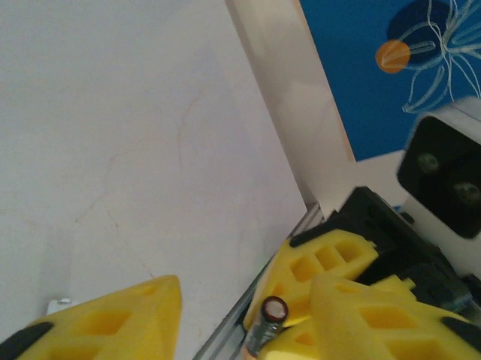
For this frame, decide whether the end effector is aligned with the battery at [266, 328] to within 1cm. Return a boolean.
false
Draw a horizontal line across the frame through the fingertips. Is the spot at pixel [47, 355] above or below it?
below
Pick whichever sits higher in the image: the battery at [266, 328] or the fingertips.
the fingertips
